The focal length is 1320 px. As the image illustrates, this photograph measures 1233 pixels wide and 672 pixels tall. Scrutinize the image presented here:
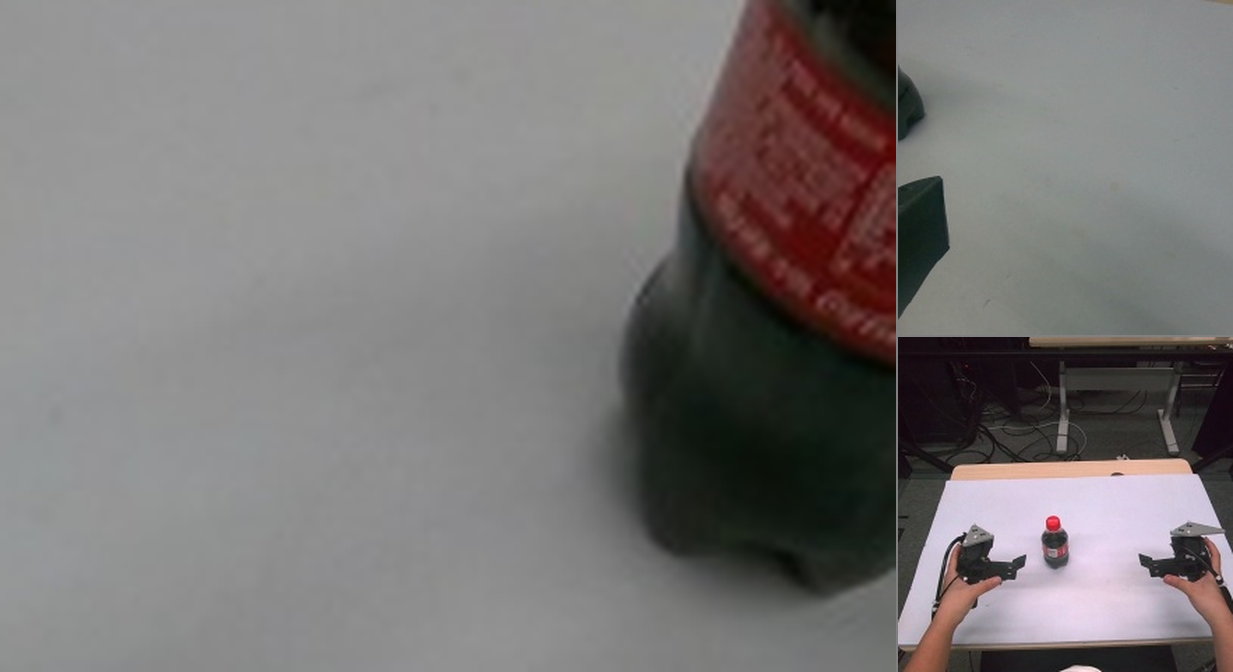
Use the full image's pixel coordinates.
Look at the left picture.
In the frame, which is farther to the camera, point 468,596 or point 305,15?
point 305,15

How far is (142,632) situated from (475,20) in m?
0.168

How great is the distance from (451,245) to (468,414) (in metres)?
0.041

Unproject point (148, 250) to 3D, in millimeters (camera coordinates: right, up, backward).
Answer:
(-57, 16, -252)

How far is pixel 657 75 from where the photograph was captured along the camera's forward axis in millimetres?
304

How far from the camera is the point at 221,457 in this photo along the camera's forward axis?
225mm

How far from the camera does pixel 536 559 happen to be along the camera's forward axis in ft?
0.720

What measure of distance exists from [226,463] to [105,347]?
33mm

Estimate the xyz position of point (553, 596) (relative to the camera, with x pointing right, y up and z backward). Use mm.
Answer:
(17, -43, -215)

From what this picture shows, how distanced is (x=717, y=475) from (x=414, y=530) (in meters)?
0.053

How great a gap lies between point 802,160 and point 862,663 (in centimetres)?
9.6

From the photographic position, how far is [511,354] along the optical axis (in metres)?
0.247

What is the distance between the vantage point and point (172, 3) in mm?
300

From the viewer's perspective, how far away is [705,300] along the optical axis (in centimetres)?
18.7

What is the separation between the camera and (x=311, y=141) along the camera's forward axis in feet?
0.909

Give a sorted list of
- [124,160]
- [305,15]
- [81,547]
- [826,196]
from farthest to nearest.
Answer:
[305,15] > [124,160] > [81,547] > [826,196]

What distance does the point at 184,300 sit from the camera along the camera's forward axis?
246 mm

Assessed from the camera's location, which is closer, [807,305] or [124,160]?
[807,305]

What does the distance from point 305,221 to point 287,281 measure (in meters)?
0.016

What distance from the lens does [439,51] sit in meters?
0.301

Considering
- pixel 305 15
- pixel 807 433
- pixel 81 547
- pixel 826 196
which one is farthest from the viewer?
pixel 305 15

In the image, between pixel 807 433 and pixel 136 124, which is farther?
pixel 136 124

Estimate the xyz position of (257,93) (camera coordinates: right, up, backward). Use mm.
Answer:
(-41, 51, -284)
